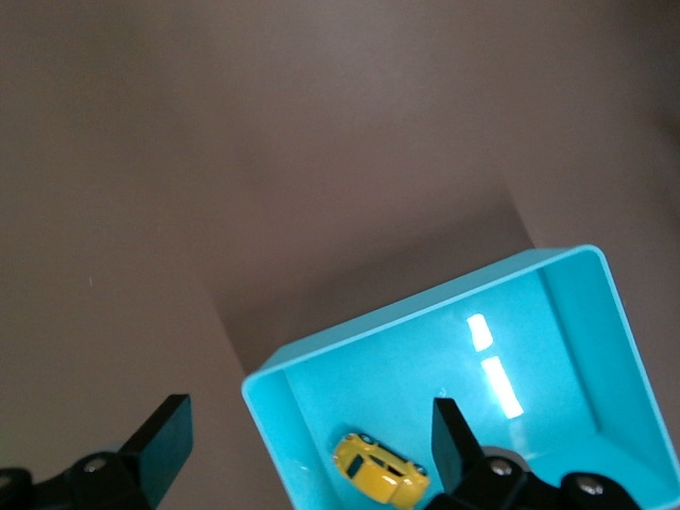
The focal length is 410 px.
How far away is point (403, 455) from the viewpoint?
1.438 feet

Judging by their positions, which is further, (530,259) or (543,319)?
(543,319)

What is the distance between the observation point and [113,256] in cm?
43.3

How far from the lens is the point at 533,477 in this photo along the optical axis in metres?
0.11

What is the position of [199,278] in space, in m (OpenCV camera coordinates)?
(-0.152, 0.024, 0.436)

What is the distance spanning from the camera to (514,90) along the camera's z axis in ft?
1.36

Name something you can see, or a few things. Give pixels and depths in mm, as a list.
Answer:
- car (380, 470): 406 mm

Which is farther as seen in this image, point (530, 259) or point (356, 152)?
point (356, 152)

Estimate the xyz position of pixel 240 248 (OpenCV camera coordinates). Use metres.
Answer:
(-0.107, -0.009, 0.434)

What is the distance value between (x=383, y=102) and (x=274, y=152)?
0.401ft

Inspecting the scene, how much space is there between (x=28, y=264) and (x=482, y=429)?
516 millimetres

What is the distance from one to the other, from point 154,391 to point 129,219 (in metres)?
0.19

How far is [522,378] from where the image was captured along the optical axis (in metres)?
0.43

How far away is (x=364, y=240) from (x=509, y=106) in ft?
0.66

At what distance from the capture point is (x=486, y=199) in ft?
1.40

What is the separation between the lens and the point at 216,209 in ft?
1.41

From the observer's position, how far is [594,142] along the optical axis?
16.30 inches
